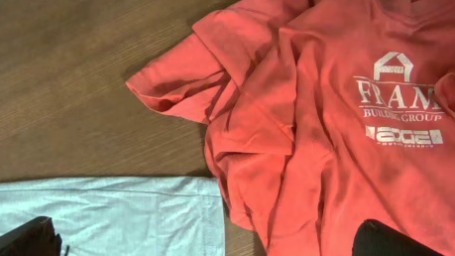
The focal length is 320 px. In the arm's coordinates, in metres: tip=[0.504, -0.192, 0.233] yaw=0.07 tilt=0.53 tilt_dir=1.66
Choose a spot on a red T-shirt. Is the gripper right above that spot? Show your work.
Red T-shirt: pixel (352, 88)
Spot straight below the gripper: (209, 174)
Error right in the picture ≈ 0.136 m
Error up in the picture ≈ 0.084 m
Picture right, in the arm's axes = (cos(yaw), sin(yaw)) = (cos(0.07), sin(0.07)) = (0.998, 0.070)
Picture up, in the arm's axes = (-sin(yaw), cos(yaw)) = (-0.070, 0.998)
Move = error right × picture right + error up × picture up = 0.136 × (0.998, 0.070) + 0.084 × (-0.070, 0.998) = (0.130, 0.093) m
Target = tip + move = (0.504, -0.192) + (0.130, 0.093) = (0.634, -0.099) m
Distance to move = √(0.130² + 0.093²) = 0.160 m
Lined up (within 0.02 m)? 0.160 ≥ 0.02, so no
